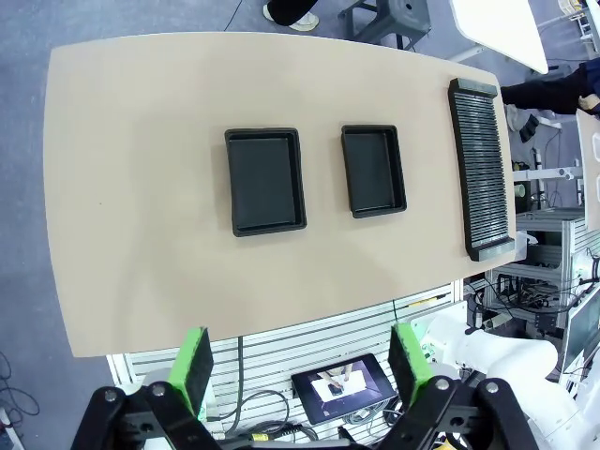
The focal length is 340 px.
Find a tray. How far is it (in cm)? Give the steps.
Location: (267, 197)
Endpoints: (230, 183), (301, 178)
Size in the image = √((301 − 230)² + (183 − 178)²) = 71 px
Physical size ≈ 13.1 cm
Distance from the camera = focal length × physical size / size in the image = 340 × 13.1 / 71 = 62.7 cm
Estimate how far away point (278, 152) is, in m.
0.63
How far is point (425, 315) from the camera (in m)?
0.95
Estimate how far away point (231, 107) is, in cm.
59.5
